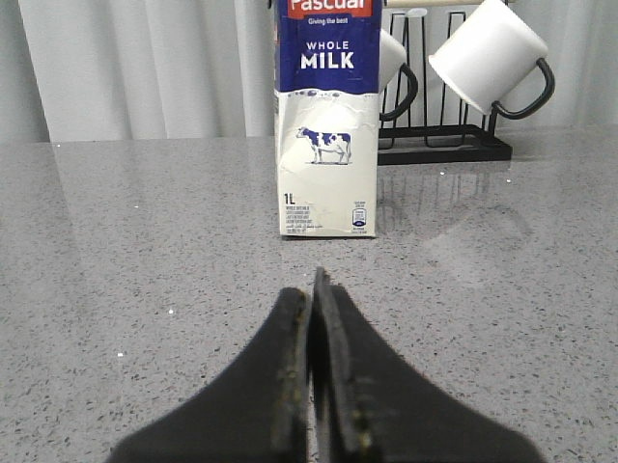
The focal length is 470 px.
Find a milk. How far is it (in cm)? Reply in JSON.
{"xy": [326, 39], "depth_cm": 31.4}
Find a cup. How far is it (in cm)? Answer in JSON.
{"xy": [494, 50], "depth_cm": 47.7}
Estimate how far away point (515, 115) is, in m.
0.50
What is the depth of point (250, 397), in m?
0.07
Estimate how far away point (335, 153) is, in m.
0.34
